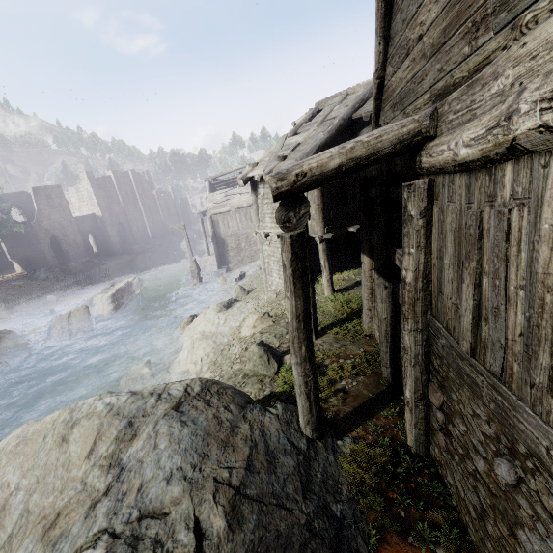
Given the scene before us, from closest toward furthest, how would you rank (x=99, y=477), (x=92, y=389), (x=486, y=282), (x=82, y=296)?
1. (x=486, y=282)
2. (x=99, y=477)
3. (x=92, y=389)
4. (x=82, y=296)

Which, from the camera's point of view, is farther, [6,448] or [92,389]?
[92,389]

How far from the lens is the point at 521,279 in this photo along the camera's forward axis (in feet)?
8.17

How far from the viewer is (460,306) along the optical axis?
12.2 feet

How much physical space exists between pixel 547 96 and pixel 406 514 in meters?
5.44

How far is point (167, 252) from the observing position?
172ft

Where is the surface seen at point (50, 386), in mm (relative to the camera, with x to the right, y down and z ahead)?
(-11521, 5631, 15735)

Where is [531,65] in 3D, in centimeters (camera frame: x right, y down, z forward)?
(180, -149, 222)

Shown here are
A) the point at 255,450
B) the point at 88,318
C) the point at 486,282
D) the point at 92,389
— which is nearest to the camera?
the point at 486,282

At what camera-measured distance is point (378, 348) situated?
9134 mm

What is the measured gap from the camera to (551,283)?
2.04m

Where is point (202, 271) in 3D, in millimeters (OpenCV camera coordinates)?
(-7476, -459, 31346)

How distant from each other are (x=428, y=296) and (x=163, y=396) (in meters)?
5.03

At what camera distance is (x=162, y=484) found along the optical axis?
4.32 meters

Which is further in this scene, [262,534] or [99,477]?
[99,477]

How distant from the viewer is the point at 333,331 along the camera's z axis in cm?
1043

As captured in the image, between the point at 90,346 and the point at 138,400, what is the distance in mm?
17261

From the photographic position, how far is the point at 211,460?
4.73 meters

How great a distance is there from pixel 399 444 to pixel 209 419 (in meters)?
3.62

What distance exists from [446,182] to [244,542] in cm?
514

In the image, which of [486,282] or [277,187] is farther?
[277,187]

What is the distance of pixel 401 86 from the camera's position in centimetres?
518

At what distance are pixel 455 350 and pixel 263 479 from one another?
339cm
